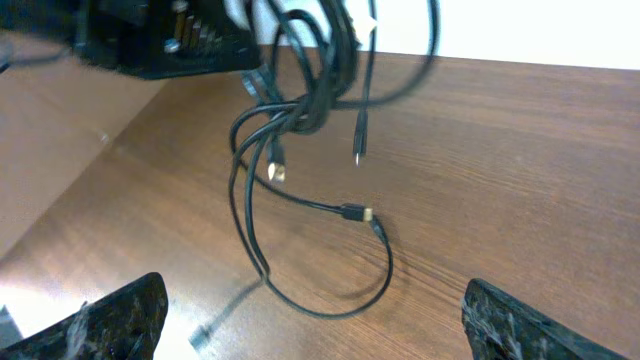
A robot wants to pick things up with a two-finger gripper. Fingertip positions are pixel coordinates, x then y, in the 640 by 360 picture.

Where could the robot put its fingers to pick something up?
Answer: [[349, 228], [360, 206]]

